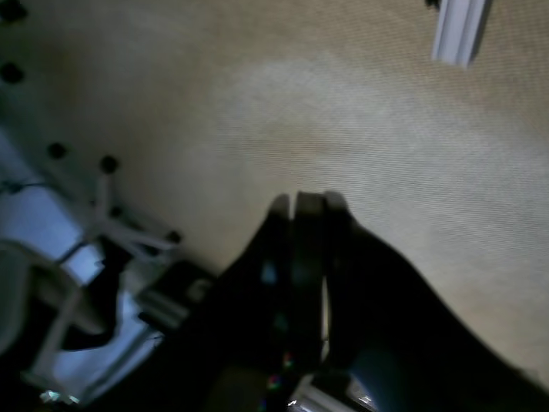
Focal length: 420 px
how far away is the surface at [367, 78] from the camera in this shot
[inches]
32.0in

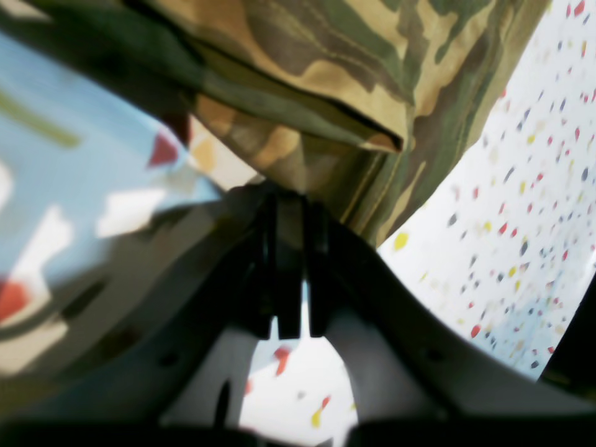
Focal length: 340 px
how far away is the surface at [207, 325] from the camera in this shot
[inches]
2.5in

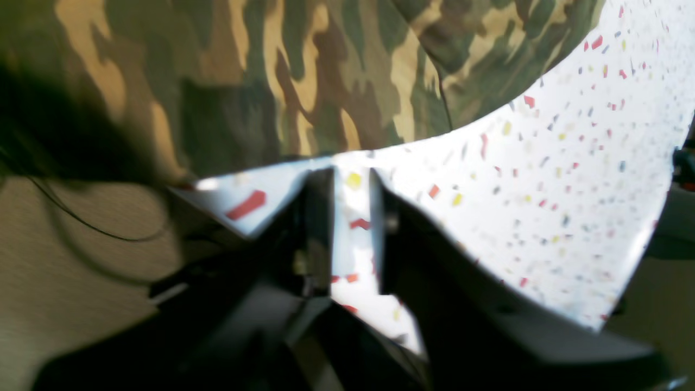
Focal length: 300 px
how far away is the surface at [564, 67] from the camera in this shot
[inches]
10.2in

